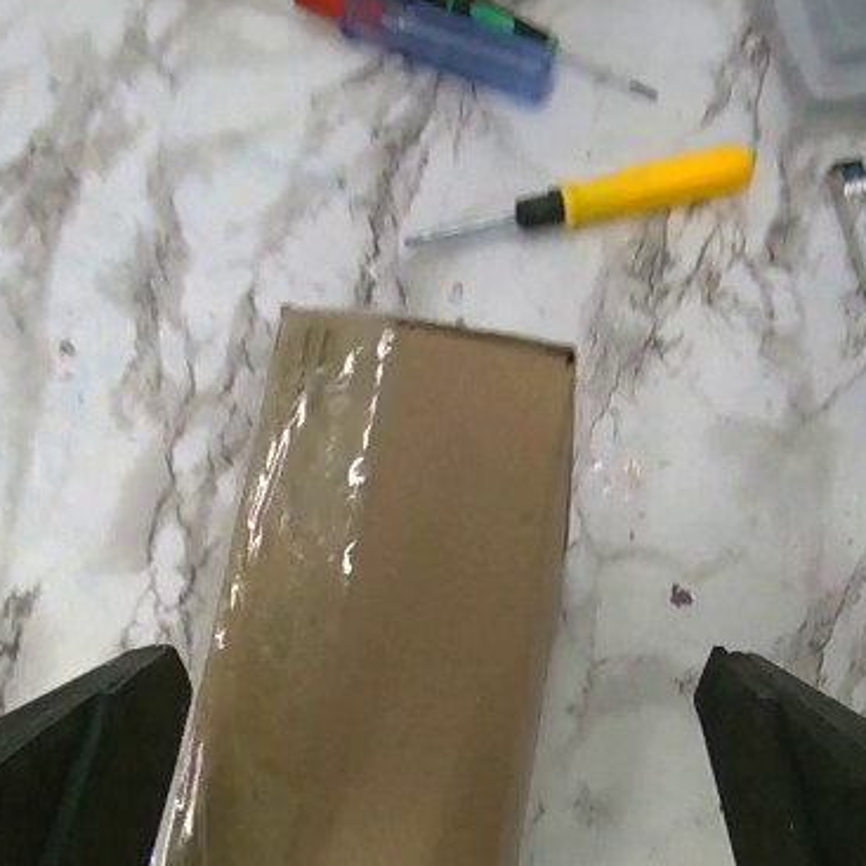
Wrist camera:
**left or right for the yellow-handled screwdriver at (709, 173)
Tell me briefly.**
Confirmed: right.

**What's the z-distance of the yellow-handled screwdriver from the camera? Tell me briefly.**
Roughly 0.381 meters.

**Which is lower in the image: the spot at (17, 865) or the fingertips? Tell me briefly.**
The spot at (17, 865) is lower in the image.

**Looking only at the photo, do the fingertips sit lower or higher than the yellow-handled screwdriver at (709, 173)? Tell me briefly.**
The fingertips are lower in the photo.

